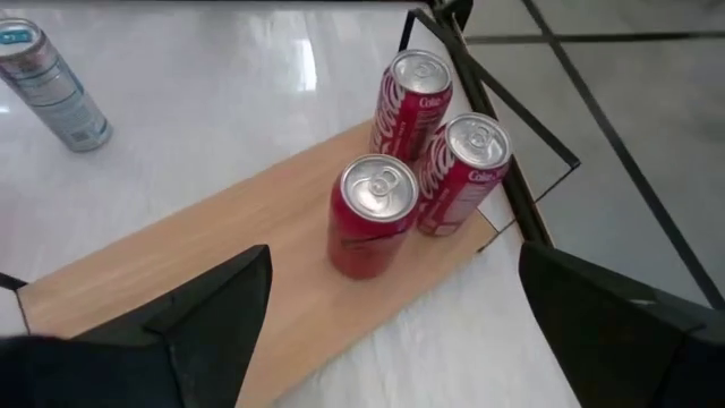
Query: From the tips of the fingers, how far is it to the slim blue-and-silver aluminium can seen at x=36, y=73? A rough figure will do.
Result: I estimate 41 cm.
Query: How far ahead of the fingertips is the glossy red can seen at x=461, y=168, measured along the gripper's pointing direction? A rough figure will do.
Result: 18 cm ahead.
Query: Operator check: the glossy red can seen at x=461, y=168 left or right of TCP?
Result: I'm going with right.
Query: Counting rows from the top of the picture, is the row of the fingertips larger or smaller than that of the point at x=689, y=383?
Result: The row number is smaller for the fingertips.
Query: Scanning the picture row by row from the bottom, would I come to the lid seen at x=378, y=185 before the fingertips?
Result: Nope.
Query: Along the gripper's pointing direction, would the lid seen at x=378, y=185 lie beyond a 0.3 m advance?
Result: Nope.
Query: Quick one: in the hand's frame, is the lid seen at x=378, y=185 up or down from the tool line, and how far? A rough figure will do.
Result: You'd move 2 cm down.
